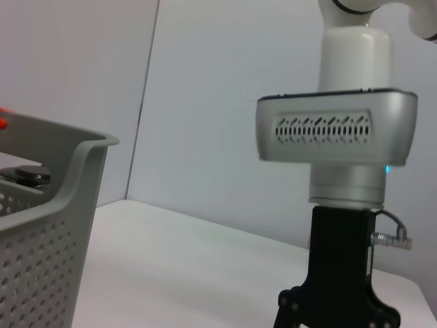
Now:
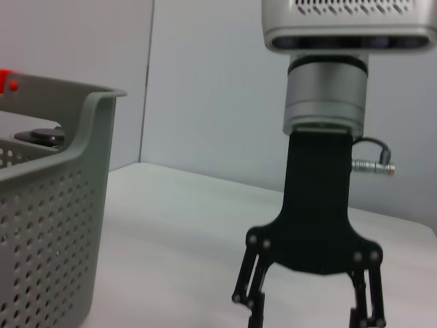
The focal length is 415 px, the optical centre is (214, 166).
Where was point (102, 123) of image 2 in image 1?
[91, 172]
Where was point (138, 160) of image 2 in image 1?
[125, 197]
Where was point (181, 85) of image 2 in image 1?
[174, 125]
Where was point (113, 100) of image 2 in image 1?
[105, 149]
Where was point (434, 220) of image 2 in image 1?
[420, 275]
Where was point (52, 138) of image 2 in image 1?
[38, 176]
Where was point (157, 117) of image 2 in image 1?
[147, 154]
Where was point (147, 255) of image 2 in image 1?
[126, 304]
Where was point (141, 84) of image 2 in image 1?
[133, 121]
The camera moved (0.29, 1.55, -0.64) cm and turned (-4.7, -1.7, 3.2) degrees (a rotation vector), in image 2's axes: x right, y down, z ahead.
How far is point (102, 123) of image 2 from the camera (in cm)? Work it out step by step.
Match in image 1: (91, 172)
Lens distortion: small
Without the rotation = (91, 172) rotated by (4.7, 1.7, -3.2) degrees = (104, 144)
Disparity in y = 144 - 123 = 21 px
Pixels from centre = 144 - 166 = -22 px
Depth = (focal length * move down - pixels from centre * move ahead) / disparity = (415 * 1.55 - (-22) * (-0.64)) / 21 = (643.25 - 14.08) / 21 = 629.17 / 21 = 30.0 cm
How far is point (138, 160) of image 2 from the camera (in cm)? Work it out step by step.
Match in image 1: (125, 197)
Lens distortion: small
Without the rotation = (125, 197) rotated by (4.7, 1.7, -3.2) degrees = (139, 167)
Disparity in y = 167 - 160 = 7 px, too small to triangulate
Depth by eye: about 89.8 cm
